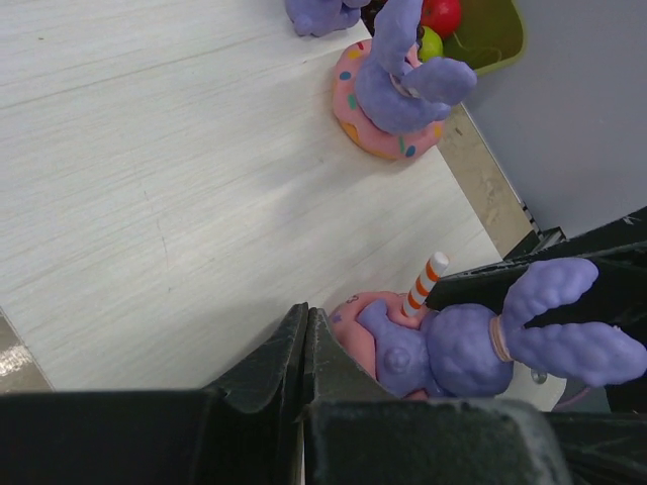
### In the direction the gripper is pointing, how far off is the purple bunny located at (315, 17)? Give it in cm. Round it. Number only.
12

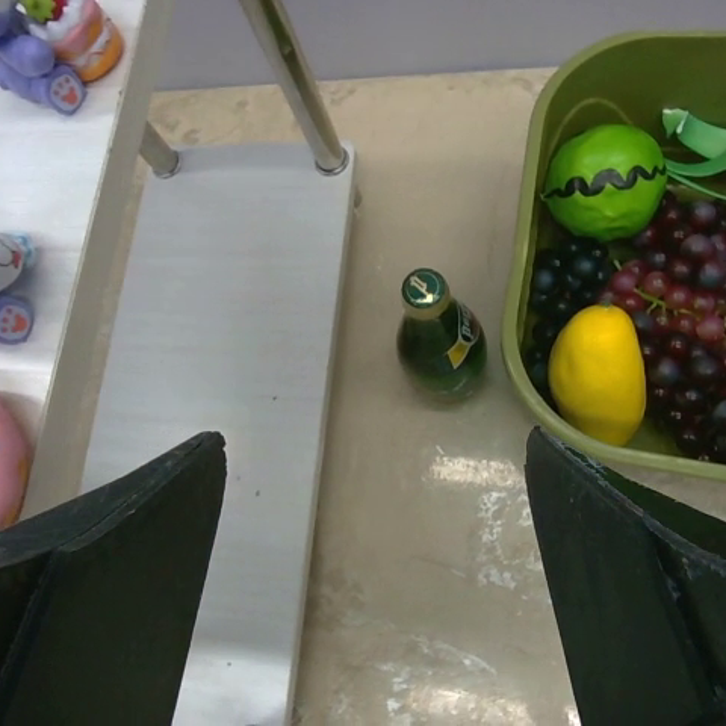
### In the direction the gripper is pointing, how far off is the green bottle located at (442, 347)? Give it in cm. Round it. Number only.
18

